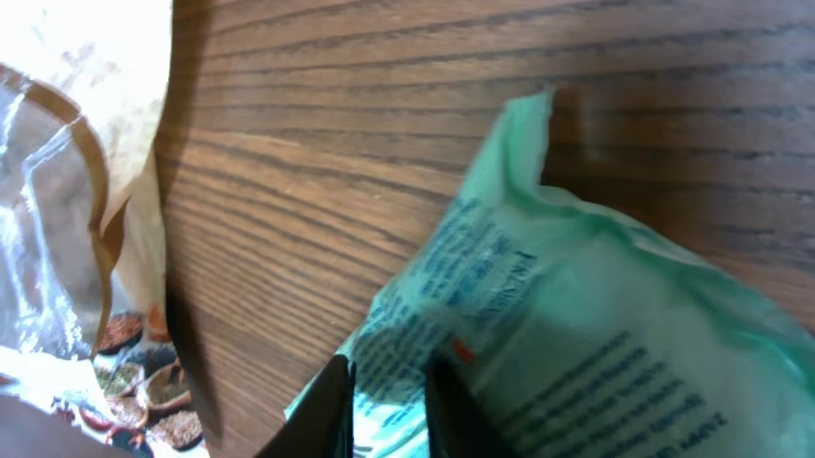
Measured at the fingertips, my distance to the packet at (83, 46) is 12.7 cm.
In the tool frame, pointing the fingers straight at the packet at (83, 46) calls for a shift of 9.1 cm to the left and 7.0 cm up.
